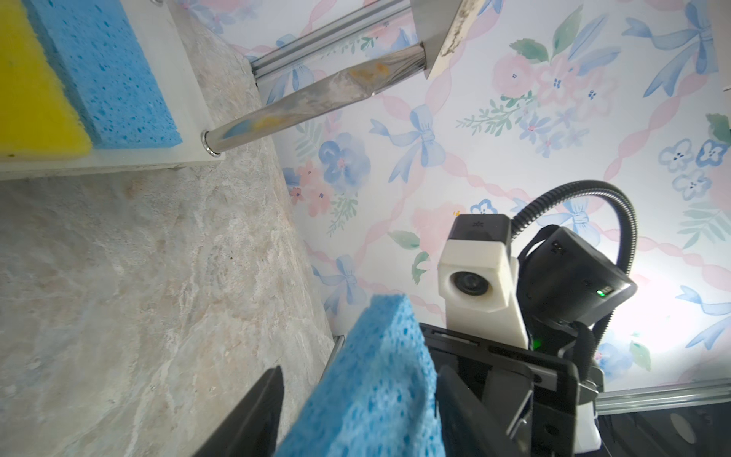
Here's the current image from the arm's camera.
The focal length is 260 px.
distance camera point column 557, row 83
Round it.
57 cm
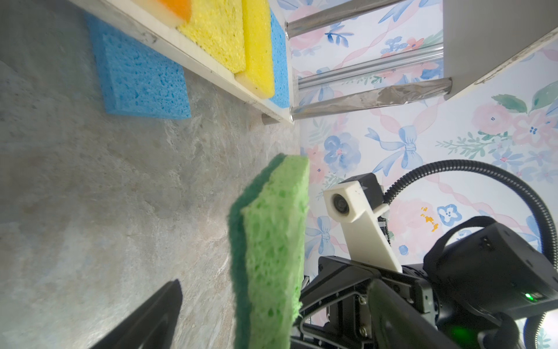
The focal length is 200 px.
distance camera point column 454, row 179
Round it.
61 cm
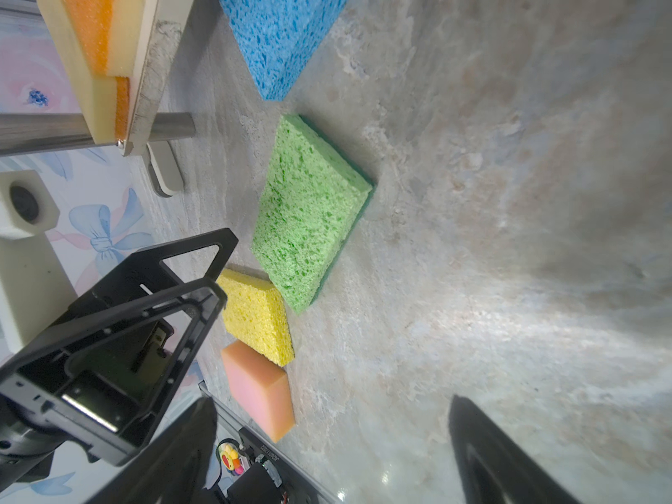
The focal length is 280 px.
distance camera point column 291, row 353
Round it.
28 cm
